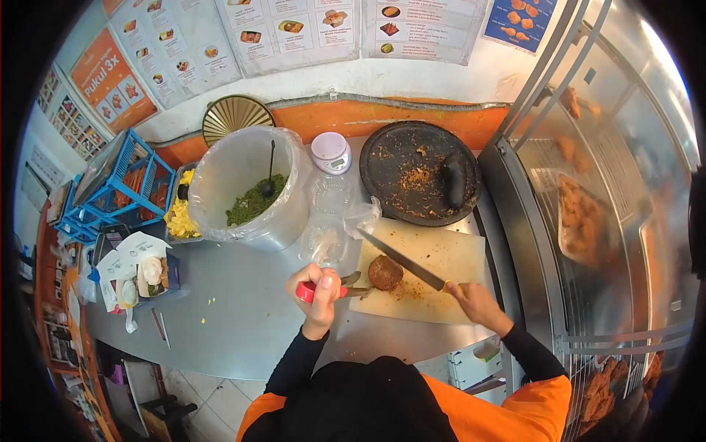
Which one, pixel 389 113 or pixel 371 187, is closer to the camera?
pixel 371 187

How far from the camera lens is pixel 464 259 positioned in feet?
1.818

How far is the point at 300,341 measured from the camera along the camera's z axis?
1.063ft

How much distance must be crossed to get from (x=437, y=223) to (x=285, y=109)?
534 mm

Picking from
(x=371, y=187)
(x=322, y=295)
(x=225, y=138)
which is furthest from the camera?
(x=371, y=187)

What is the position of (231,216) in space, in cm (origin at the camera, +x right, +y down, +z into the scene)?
(-34.3, -1.4, 53.3)

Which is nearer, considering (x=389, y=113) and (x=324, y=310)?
(x=324, y=310)

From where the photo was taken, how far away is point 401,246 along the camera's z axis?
57.3cm

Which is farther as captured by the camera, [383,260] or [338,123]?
[338,123]

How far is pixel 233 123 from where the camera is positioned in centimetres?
52.2

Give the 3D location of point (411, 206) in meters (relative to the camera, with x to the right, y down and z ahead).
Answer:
(0.131, -0.039, 0.582)

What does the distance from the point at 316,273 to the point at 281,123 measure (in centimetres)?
54.0

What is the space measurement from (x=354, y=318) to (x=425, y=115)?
638mm

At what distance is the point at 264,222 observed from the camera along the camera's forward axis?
376 millimetres

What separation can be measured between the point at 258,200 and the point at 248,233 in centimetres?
27.3

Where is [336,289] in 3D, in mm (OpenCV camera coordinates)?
(-32, 90, 294)

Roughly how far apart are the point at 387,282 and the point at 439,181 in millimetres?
325

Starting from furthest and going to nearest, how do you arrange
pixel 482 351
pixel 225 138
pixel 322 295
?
pixel 482 351
pixel 225 138
pixel 322 295

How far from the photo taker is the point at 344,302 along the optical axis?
0.533 metres

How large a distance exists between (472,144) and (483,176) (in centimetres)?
27.5

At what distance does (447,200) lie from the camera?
1.899 ft

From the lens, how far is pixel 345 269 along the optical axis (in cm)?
54.2

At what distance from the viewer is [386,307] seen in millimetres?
516
